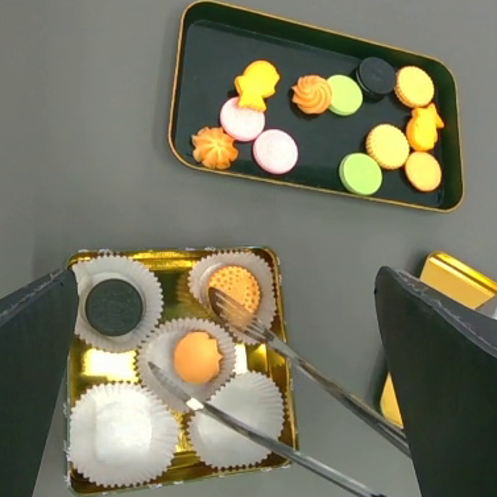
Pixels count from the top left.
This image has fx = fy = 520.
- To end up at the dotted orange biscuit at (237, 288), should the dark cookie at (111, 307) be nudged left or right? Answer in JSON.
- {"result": "right"}
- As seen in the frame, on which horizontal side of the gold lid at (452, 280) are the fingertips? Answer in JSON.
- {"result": "left"}
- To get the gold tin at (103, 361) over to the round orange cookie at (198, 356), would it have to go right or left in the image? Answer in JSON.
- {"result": "right"}
